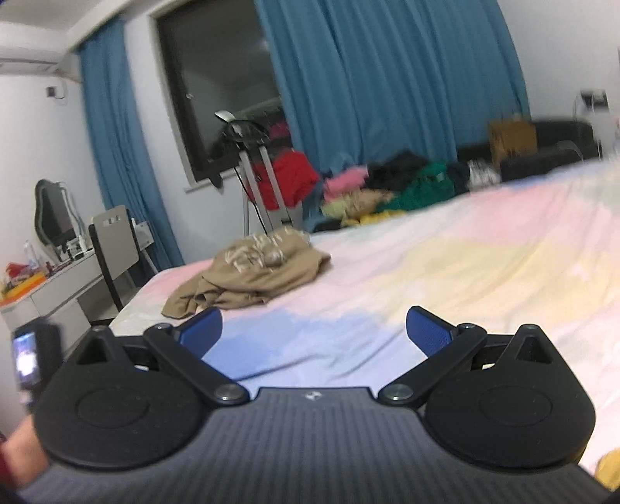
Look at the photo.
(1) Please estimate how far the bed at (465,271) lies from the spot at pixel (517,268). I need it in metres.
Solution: roughly 0.089 m
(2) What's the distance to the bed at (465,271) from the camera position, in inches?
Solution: roughly 16.3 in
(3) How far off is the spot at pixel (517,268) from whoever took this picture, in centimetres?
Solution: roughly 36.8 cm
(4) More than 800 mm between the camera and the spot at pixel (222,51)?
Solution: yes
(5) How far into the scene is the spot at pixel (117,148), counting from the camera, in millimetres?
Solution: roughly 1619 mm
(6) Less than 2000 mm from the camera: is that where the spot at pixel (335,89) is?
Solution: yes
